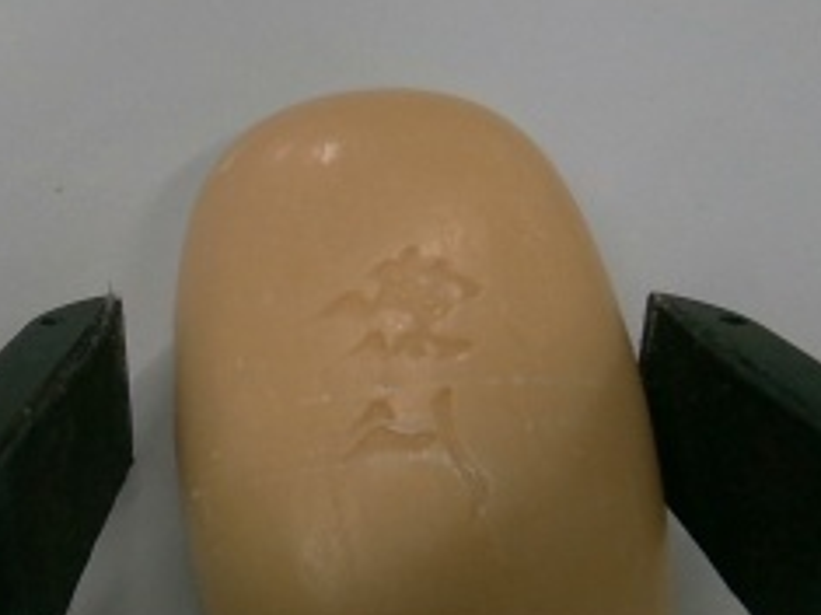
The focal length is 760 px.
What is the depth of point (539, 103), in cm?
13.0
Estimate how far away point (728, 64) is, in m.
0.132
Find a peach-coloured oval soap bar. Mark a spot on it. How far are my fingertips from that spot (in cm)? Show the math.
Where the fingertips would meet: pixel (368, 351), depth ≈ 11.4 cm
Peach-coloured oval soap bar: pixel (424, 501), depth ≈ 8.3 cm
Forward = object depth - fingertip depth = 8.3 - 11.4 = -3.1 cm
Right of the fingertips ≈ 0.4 cm
Down from the fingertips ≈ 1.5 cm
Total distance = √(forward² + right² + down²) = √((-3.1)² + 0.4² + 1.5²) = 3.5 cm
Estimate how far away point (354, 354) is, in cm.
9.0
